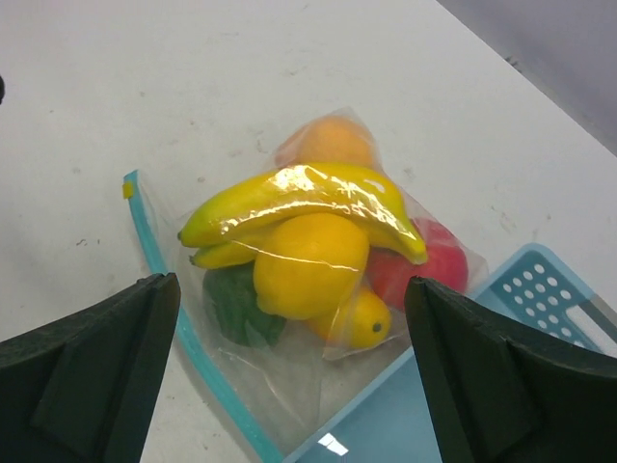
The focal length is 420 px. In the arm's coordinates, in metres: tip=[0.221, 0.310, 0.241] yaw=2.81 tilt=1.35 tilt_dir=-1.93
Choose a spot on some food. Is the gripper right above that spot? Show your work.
Food: at (309, 262)
Going straight down, the gripper lands at: (264, 379)
Offset right in the image ≈ 0.023 m
Offset up in the image ≈ 0.053 m
Image right, in the arm's axes = (cos(yaw), sin(yaw)) = (cos(2.81), sin(2.81)) = (-0.946, 0.326)
Image up, in the arm's axes = (-sin(yaw), cos(yaw)) = (-0.326, -0.946)
Move = offset right × image right + offset up × image up = 0.023 × (-0.946, 0.326) + 0.053 × (-0.326, -0.946) = (-0.039, -0.043) m
New position = tip + move = (0.221, 0.310) + (-0.039, -0.043) = (0.182, 0.267) m
Length of the move = √((-0.039)² + (-0.043)²) = 0.058 m
Lined up (within 0.02 m)? 0.058 ≥ 0.02, so no
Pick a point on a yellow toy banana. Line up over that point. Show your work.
Yellow toy banana: at (340, 188)
Going straight down, the gripper lands at: (264, 379)
Offset right in the image ≈ 0.044 m
Offset up in the image ≈ 0.106 m
Image right, in the arm's axes = (cos(yaw), sin(yaw)) = (cos(2.81), sin(2.81)) = (-0.946, 0.326)
Image up, in the arm's axes = (-sin(yaw), cos(yaw)) = (-0.326, -0.946)
Move = offset right × image right + offset up × image up = 0.044 × (-0.946, 0.326) + 0.106 × (-0.326, -0.946) = (-0.076, -0.086) m
New position = tip + move = (0.221, 0.310) + (-0.076, -0.086) = (0.145, 0.224) m
Length of the move = √((-0.076)² + (-0.086)²) = 0.115 m
Already lined up (within 0.02 m)? 0.115 ≥ 0.02, so no
